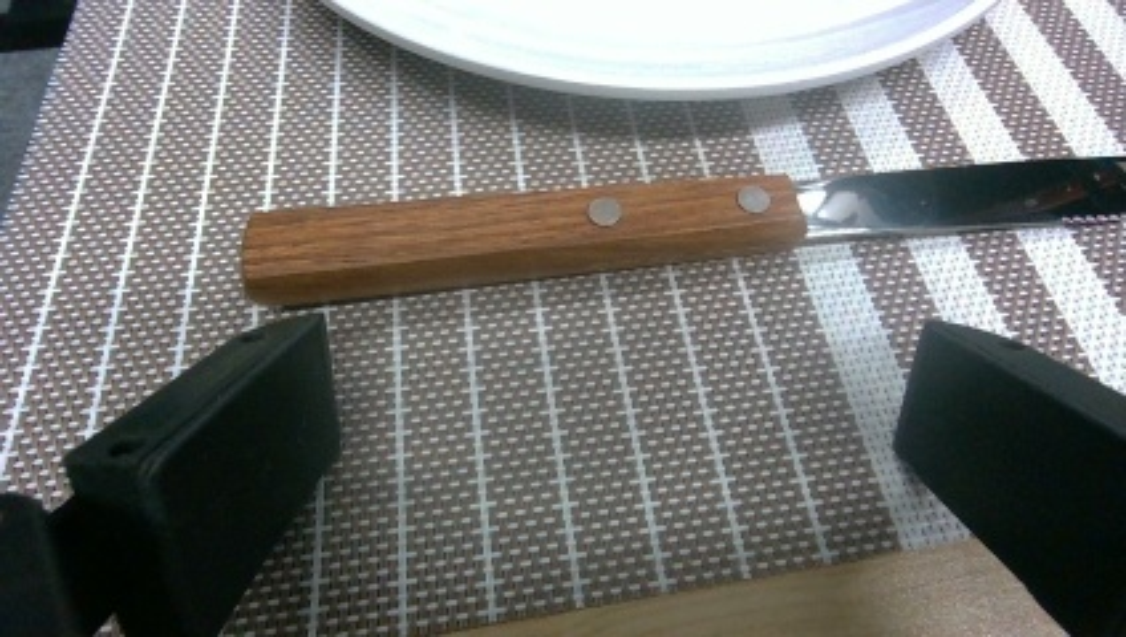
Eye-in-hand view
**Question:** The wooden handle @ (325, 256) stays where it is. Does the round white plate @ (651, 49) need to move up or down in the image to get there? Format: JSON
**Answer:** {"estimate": "down"}

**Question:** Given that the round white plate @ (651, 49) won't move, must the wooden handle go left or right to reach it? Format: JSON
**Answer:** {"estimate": "right"}

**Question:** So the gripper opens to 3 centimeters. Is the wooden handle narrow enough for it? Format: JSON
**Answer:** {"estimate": true}

